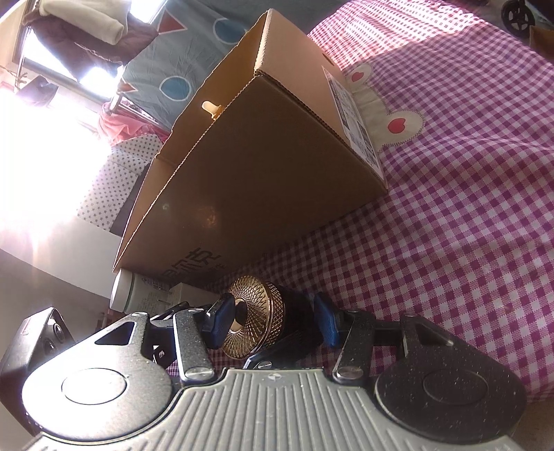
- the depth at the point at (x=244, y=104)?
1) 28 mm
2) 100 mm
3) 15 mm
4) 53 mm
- 2)
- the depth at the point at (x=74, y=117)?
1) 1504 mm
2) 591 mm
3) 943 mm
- 1)
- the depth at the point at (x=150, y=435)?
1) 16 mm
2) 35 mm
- 2)
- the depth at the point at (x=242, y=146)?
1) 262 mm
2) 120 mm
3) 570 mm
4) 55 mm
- 2)
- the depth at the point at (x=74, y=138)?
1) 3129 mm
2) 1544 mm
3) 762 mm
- 2)
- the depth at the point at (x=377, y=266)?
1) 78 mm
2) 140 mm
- 2)
